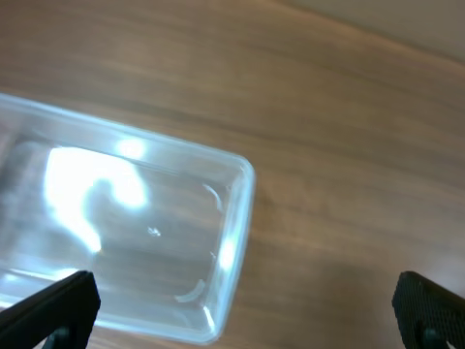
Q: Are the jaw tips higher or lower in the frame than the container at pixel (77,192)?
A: Lower.
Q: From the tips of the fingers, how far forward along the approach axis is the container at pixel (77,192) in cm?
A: Approximately 27.0 centimeters.
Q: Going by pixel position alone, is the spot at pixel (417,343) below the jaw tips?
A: Yes.
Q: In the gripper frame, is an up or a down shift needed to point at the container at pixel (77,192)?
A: Down.
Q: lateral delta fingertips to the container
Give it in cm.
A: 21.5 centimeters left.
